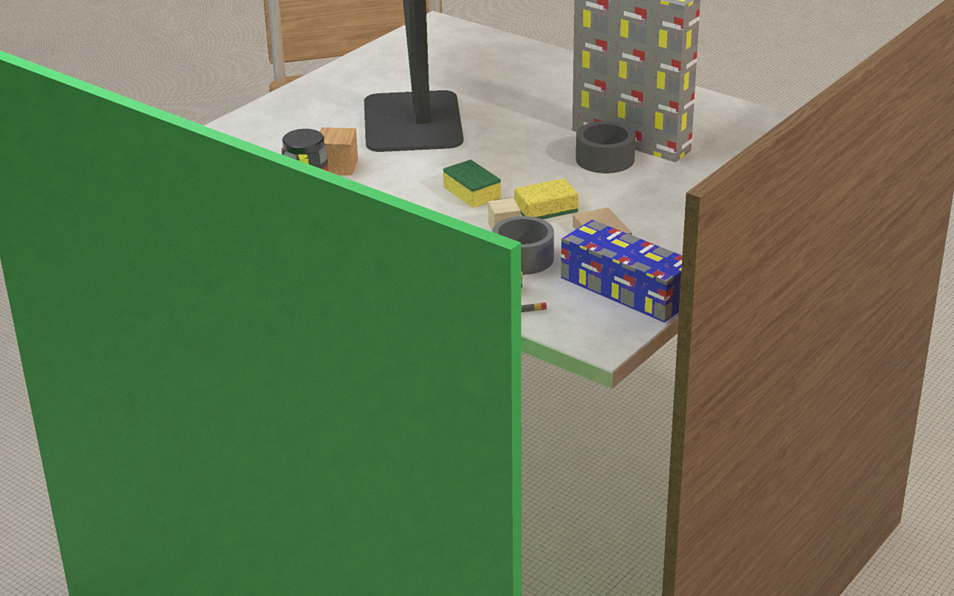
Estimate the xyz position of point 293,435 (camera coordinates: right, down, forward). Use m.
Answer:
(-0.264, 0.197, 2.316)

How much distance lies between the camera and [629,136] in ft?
8.871

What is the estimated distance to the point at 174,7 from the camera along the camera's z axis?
543.9cm

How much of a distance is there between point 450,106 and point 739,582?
3.244 feet

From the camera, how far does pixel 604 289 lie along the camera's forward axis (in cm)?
236.4

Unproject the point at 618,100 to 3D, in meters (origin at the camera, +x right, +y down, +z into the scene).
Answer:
(0.240, -0.335, 2.741)

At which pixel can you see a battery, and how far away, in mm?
[534,307], 2337 mm

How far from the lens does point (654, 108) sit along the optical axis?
2.702m

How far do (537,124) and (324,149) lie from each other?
44.2 cm

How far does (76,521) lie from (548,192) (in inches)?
40.78

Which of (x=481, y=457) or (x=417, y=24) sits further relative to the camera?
(x=417, y=24)

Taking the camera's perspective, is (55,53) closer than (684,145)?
No

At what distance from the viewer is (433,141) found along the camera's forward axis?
2.786 meters

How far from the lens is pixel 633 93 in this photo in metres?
2.714

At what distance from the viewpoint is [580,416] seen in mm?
3459

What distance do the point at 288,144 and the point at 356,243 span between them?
0.584 m

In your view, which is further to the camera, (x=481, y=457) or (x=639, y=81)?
(x=639, y=81)

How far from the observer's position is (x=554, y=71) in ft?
9.992
